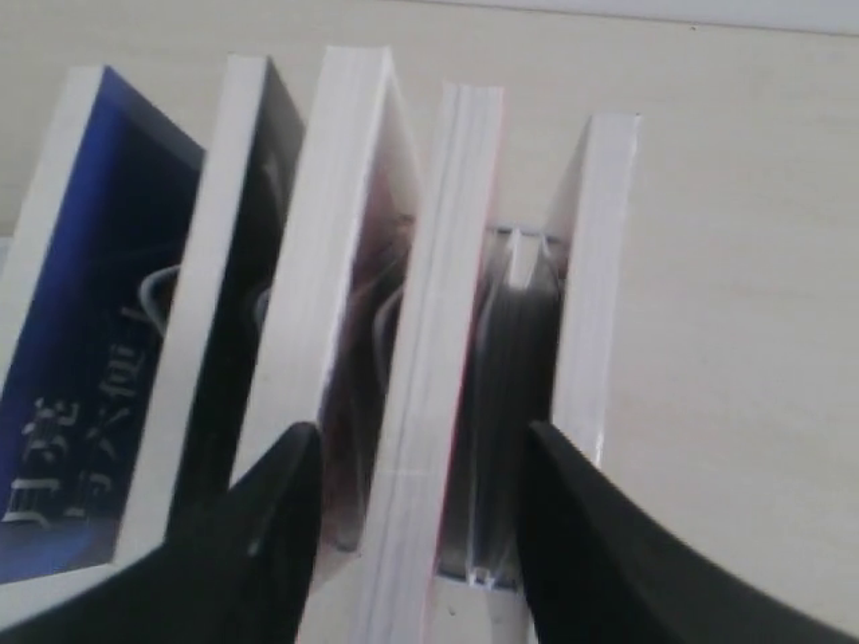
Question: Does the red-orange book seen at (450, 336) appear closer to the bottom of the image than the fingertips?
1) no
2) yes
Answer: 1)

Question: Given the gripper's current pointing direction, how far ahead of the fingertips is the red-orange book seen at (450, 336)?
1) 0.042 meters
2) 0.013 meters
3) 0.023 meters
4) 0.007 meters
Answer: 1)

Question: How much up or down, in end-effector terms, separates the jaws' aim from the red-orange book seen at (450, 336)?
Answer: up by 0.008 meters

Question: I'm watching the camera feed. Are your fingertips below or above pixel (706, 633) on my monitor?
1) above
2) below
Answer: 1)

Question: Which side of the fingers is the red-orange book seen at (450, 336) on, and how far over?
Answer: right by 0.006 meters

